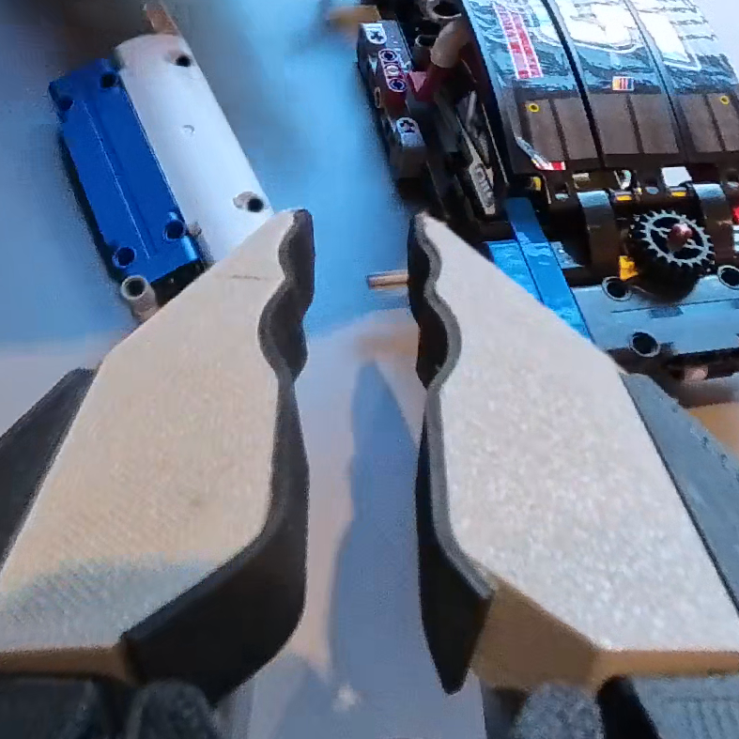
**Please identify which of pixel 436,731 and pixel 105,681 is nearest the camera.**
pixel 105,681

**Please identify which of pixel 495,255 and pixel 523,376 is nearest the camera.**
pixel 523,376

**Please identify which of pixel 115,380 and pixel 154,230 is nearest the camera.**
pixel 115,380

**how far is it pixel 154,230 to pixel 495,255**
9.9cm

**Kindly provide the distance between pixel 105,681 and pixel 523,376.**
5.7cm

